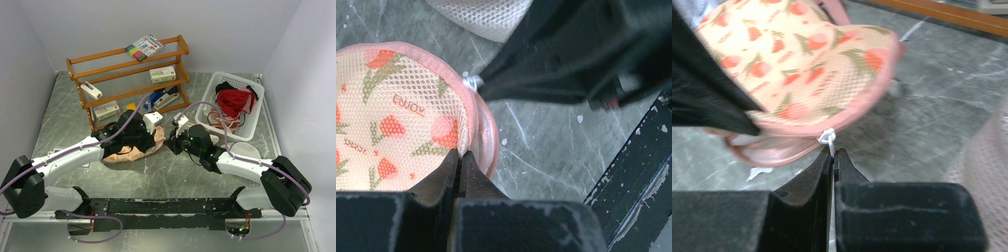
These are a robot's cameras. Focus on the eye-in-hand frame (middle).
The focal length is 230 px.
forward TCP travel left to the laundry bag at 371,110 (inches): 1.0
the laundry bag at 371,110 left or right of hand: left
